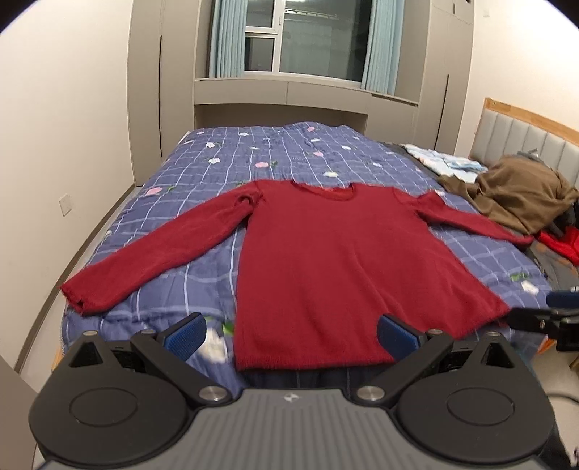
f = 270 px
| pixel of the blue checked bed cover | (x=202, y=162) |
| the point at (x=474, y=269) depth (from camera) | 40.4 cm. |
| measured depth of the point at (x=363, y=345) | 27.5 cm. |
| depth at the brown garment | 72.8 cm. |
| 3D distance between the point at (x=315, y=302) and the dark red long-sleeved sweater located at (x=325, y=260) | 9.2 cm. |
